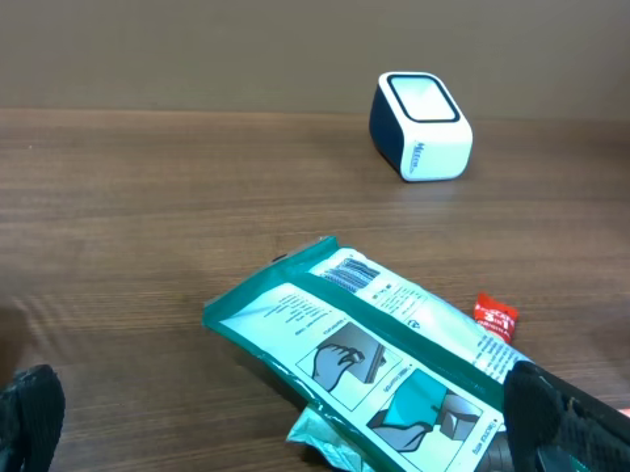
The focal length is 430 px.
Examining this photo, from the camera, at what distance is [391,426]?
21.1 cm

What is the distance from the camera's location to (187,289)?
32.4 cm

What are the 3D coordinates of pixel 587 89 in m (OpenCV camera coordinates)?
(0.432, -0.233, 0.705)

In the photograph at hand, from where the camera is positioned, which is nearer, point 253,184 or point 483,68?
point 253,184

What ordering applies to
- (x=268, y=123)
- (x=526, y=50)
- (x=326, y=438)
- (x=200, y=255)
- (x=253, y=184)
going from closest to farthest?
(x=326, y=438), (x=200, y=255), (x=253, y=184), (x=268, y=123), (x=526, y=50)

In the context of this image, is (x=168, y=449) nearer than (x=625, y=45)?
Yes

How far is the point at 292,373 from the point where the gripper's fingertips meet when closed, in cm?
14.3

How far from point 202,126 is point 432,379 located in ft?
1.429

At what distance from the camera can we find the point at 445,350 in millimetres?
255

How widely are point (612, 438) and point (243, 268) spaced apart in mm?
302

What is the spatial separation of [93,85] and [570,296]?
1.932 ft

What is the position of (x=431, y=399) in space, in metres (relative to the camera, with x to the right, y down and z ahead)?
(0.060, 0.085, 0.226)

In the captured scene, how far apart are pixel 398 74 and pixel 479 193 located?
172mm

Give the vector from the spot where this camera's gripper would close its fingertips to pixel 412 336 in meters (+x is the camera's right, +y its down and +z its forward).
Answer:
(0.066, 0.027, 0.167)

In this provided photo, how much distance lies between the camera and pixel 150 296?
31.3cm

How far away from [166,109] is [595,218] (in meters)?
0.547

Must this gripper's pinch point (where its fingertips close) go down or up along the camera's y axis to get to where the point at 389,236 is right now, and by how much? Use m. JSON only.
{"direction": "up", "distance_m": 0.033}

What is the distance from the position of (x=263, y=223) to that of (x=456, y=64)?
16.29 inches

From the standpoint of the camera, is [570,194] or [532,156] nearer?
[570,194]

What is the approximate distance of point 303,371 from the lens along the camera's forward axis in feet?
0.761

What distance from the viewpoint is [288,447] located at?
24.0cm

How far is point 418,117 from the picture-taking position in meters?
0.481

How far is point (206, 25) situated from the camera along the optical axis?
0.523 meters

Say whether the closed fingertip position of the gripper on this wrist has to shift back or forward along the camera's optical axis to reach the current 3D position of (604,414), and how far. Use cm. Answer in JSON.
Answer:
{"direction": "back", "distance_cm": 2.1}

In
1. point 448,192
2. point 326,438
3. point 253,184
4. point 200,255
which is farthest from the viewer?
point 448,192

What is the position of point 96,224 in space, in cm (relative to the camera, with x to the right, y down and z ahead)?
(-19.8, -1.0, 37.0)

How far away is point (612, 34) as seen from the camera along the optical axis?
652 millimetres
